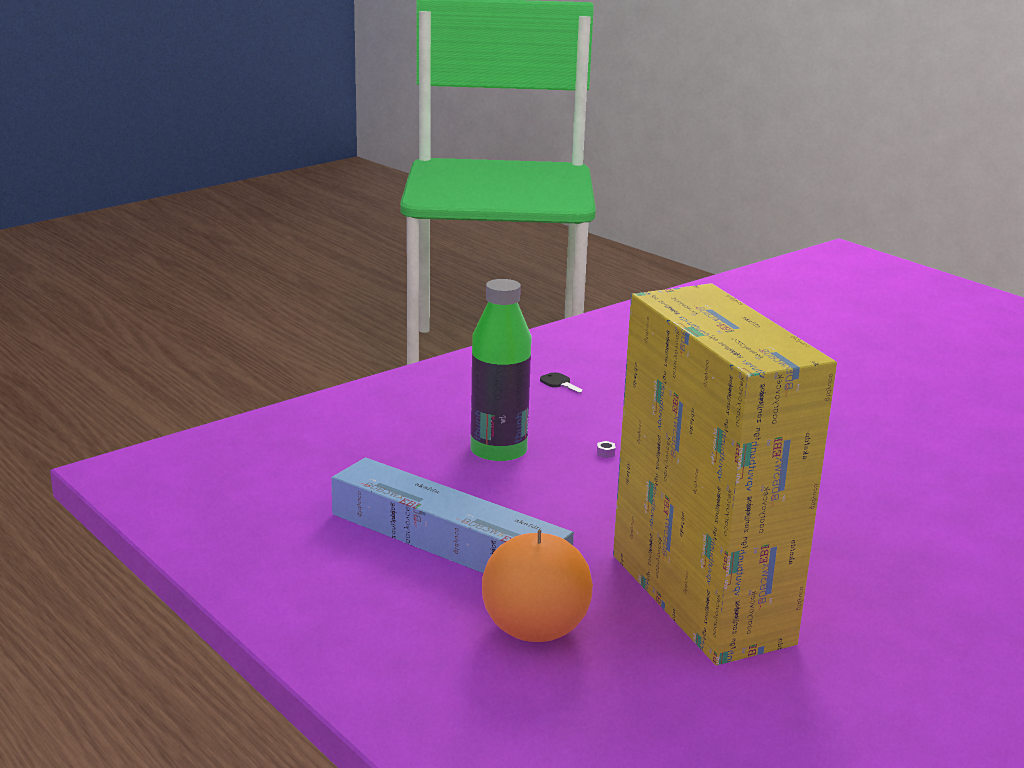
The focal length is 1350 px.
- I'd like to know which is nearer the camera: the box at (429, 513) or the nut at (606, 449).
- The box.
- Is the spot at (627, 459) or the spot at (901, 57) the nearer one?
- The spot at (627, 459).
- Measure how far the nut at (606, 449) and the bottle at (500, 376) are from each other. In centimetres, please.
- About 12.4 cm.
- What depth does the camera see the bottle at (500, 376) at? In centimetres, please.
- About 119.0 cm.
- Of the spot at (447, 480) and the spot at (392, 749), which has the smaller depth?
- The spot at (392, 749).
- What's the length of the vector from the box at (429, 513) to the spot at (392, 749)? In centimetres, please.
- About 24.1 cm.
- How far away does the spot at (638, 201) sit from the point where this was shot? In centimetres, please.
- About 416.6 cm.
